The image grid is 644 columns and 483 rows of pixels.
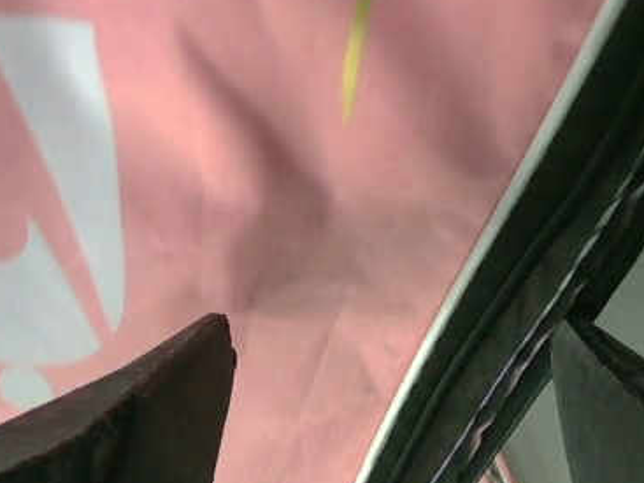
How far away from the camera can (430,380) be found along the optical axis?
14.8 centimetres

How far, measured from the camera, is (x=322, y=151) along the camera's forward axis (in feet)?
0.393

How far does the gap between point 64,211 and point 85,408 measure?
52 millimetres

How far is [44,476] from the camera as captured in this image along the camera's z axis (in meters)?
0.074

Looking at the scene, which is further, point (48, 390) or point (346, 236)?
point (48, 390)

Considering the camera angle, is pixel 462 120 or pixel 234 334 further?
pixel 234 334

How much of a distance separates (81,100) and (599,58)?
9.1 centimetres

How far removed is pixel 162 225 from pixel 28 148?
2.7 cm

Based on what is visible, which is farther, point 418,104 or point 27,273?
point 27,273

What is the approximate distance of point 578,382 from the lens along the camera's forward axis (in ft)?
0.411

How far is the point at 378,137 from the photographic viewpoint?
4.56 inches

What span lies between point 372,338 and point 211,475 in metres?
0.041

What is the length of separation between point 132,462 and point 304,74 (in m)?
0.064

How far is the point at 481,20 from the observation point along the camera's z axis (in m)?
0.104

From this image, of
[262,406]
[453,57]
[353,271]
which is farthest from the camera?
[262,406]

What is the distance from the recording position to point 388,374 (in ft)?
0.489

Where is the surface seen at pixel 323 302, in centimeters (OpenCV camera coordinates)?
(0.1, 1.2, 13.7)

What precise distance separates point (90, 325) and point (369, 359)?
60 millimetres

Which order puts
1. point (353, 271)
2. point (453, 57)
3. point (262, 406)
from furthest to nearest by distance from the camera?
point (262, 406) > point (353, 271) > point (453, 57)

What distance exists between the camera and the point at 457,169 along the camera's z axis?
0.117 metres

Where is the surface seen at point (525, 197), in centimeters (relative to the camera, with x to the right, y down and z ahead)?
(3.7, -0.8, 12.3)

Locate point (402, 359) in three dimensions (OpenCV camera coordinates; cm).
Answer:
(1.7, 2.5, 14.6)

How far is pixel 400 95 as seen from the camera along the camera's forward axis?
0.112 metres
